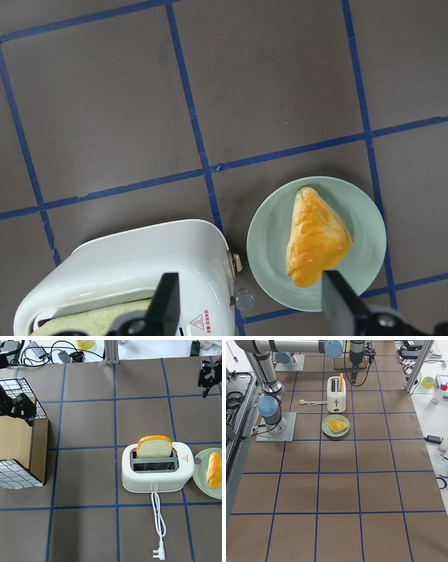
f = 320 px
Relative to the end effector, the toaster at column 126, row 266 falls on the left.
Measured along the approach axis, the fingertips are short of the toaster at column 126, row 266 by 7 inches.
